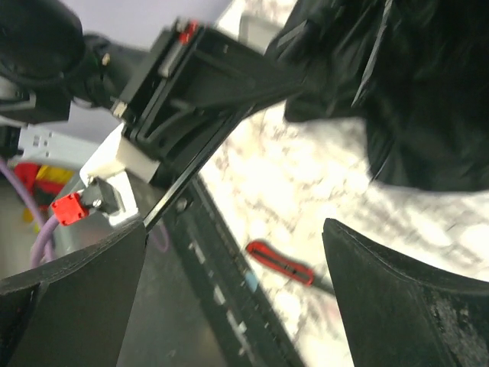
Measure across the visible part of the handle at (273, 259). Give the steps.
Physical span ≈ 14.1 cm
Edges: (248, 244), (313, 282)
Span in the image = sqrt((313 - 248)^2 + (282 - 244)^2) = 75 px
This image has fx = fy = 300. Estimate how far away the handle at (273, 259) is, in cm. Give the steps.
Depth = focal length * physical span / span in the image = 300 * 14.1 / 75 = 56.4 cm
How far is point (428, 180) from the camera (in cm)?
41.5
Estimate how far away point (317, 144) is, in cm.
55.7
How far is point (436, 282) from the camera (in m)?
0.068
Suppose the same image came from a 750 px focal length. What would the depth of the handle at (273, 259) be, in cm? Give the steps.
Depth = focal length * physical span / span in the image = 750 * 14.1 / 75 = 141.0 cm
